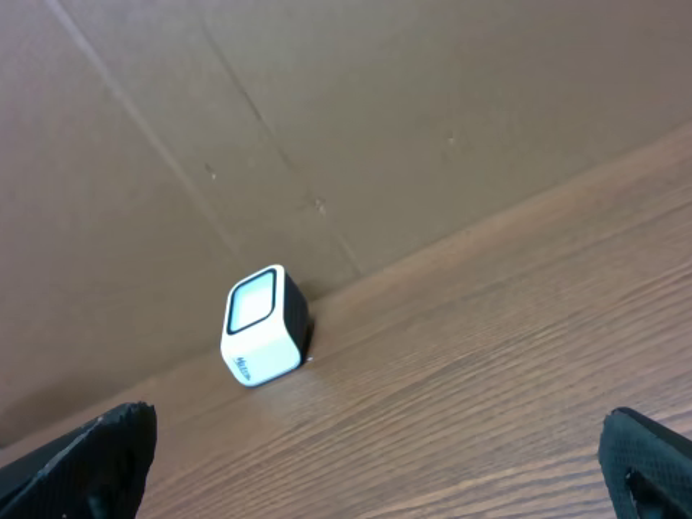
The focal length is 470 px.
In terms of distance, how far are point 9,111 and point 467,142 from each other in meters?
0.589

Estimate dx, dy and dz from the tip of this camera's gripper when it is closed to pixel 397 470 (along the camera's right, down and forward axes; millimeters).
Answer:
(31, 119, 243)

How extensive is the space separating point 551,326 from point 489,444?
0.116 metres

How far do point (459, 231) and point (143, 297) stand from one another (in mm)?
488

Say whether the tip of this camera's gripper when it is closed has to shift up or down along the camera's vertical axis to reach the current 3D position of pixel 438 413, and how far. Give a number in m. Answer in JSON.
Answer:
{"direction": "down", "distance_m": 0.085}

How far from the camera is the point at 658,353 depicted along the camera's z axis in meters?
0.292

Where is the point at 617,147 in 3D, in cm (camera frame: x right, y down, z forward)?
(32.9, -13.5, 53.9)

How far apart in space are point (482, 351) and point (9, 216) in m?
0.694

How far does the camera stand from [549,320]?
377 millimetres

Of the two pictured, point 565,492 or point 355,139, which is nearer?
point 565,492

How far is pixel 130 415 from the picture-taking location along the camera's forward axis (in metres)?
0.091

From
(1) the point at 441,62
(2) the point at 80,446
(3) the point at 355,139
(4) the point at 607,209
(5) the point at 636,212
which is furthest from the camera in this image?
(3) the point at 355,139

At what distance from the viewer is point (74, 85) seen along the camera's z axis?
0.602m

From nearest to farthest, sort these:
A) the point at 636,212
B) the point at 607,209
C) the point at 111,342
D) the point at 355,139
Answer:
the point at 636,212 → the point at 607,209 → the point at 355,139 → the point at 111,342

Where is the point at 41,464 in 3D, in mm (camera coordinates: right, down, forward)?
(-44, 30, 70)

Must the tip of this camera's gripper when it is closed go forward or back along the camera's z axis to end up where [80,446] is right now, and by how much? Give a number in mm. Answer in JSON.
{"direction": "back", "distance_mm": 18}

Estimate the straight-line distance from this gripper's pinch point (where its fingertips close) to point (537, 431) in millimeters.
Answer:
248

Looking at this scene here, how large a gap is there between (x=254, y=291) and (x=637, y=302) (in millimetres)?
422

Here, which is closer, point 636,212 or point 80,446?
point 80,446

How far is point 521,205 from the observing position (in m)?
0.582

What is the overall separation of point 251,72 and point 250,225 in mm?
200

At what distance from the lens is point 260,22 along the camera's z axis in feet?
1.766

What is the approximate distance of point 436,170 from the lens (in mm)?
586

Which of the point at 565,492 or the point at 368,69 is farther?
the point at 368,69

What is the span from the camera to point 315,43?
0.540 m

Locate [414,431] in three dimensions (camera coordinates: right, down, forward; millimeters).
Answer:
(54, 133, 359)

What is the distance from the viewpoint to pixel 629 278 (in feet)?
1.196
